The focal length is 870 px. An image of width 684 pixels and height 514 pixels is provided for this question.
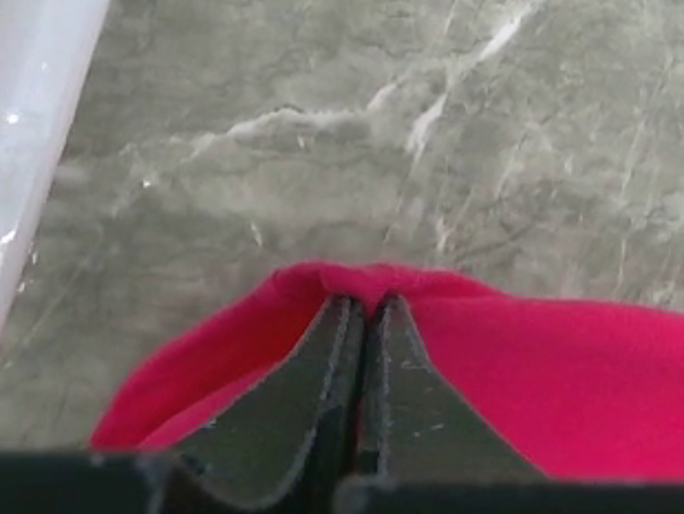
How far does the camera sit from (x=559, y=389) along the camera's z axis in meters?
0.26

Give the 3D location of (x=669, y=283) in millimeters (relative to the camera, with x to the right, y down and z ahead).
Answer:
(109, 9, 280)

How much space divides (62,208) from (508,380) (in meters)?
0.14

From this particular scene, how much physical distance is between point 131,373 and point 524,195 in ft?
0.42

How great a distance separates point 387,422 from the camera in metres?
0.09

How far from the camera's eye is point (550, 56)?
27.1 centimetres

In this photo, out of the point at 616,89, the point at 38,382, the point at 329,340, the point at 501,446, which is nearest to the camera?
the point at 501,446

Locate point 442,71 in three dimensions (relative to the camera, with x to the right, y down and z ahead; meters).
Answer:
(0.031, -0.057, 0.261)

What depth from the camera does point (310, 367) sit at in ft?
0.35

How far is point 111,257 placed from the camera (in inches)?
9.22

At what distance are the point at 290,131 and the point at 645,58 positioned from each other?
0.410ft

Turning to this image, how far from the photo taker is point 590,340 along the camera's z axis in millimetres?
268

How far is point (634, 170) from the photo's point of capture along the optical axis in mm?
278

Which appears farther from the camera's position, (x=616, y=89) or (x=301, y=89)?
(x=616, y=89)

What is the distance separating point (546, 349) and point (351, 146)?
86 millimetres

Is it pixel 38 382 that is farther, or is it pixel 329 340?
pixel 38 382

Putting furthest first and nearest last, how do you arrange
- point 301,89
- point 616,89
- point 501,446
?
1. point 616,89
2. point 301,89
3. point 501,446

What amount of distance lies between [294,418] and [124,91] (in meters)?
0.17

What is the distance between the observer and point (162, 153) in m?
0.24

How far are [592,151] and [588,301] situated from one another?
0.05 metres

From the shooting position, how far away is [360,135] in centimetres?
25.3

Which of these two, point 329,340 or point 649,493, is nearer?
point 649,493

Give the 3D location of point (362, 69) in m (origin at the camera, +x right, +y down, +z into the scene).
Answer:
(0.006, -0.056, 0.254)
